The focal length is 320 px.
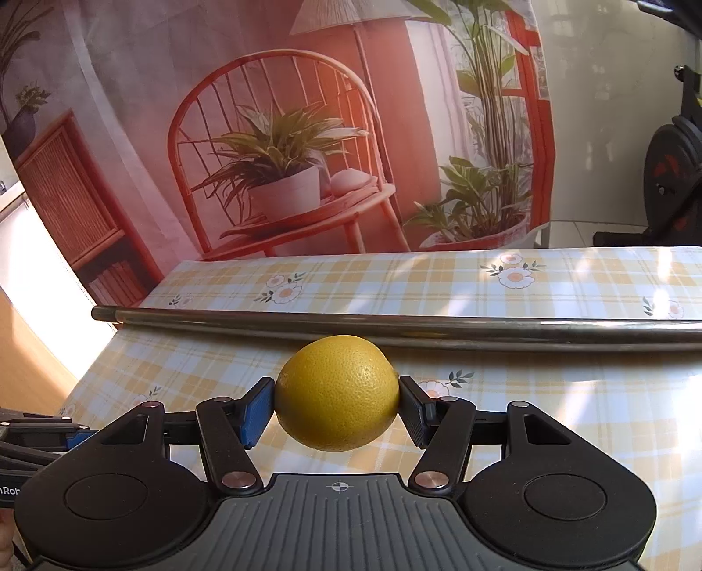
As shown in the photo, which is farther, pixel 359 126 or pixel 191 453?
pixel 359 126

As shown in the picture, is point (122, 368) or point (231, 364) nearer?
point (231, 364)

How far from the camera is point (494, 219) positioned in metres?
0.74

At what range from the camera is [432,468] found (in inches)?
2.48

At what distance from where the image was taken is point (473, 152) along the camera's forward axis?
0.64m

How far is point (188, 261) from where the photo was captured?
606 millimetres

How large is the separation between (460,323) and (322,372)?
0.17 meters

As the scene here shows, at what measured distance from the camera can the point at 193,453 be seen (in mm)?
251

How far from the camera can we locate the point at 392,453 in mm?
212

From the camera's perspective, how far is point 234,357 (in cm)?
33.6

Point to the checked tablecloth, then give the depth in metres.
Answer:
[549,395], 0.199 metres

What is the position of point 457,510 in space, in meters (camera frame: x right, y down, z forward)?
(0.022, 0.037, 0.049)

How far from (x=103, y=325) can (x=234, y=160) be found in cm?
98.3

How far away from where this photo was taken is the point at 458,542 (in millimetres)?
41

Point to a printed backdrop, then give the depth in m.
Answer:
(285, 131), 0.531 m

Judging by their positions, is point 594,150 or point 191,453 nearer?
point 191,453

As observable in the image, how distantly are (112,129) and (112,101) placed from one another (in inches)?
2.17

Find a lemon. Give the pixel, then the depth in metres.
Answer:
[336,391], 0.110 metres

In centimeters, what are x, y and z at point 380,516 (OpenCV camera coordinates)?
(0.8, 3.7, 4.9)

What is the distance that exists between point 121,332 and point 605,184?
1.56 meters
